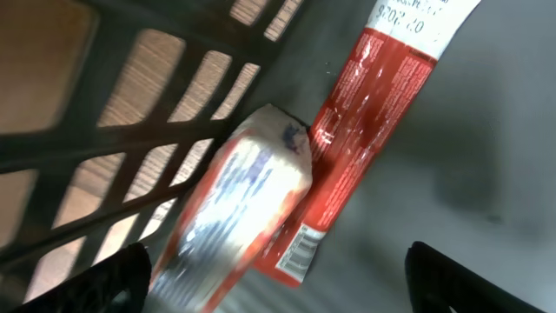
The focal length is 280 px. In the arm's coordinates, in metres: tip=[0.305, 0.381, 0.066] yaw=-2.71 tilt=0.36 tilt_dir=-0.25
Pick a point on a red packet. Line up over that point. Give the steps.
Red packet: pixel (373, 113)
Spot straight below the gripper: (296, 218)
Offset right in the image ≈ 0.029 m
Offset up in the image ≈ 0.047 m
Image right, in the arm's axes = (cos(yaw), sin(yaw)) = (cos(-2.71), sin(-2.71)) = (-0.908, -0.418)
Image up, in the arm's axes = (-sin(yaw), cos(yaw)) = (0.418, -0.908)
Move = offset right · image right + offset up · image up = 0.029 · (-0.908, -0.418) + 0.047 · (0.418, -0.908) = (-0.007, -0.055) m
Target = tip + move = (0.305, 0.381) + (-0.007, -0.055) = (0.298, 0.326) m
Length of the move = √((-0.007)² + (-0.055)²) = 0.055 m
Lined up already (within 0.02 m)? 0.055 ≥ 0.02, so no
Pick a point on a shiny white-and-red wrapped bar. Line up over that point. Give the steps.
Shiny white-and-red wrapped bar: pixel (239, 209)
Spot straight below the gripper: (296, 218)
Offset right in the image ≈ -0.010 m
Offset up in the image ≈ 0.019 m
Image right, in the arm's axes = (cos(yaw), sin(yaw)) = (cos(-2.71), sin(-2.71)) = (-0.908, -0.418)
Image up, in the arm's axes = (-sin(yaw), cos(yaw)) = (0.418, -0.908)
Move = offset right · image right + offset up · image up = -0.010 · (-0.908, -0.418) + 0.019 · (0.418, -0.908) = (0.017, -0.013) m
Target = tip + move = (0.305, 0.381) + (0.017, -0.013) = (0.322, 0.368) m
Length of the move = √(0.017² + (-0.013)²) = 0.021 m
Lined up already (within 0.02 m)? 0.021 ≥ 0.02, so no
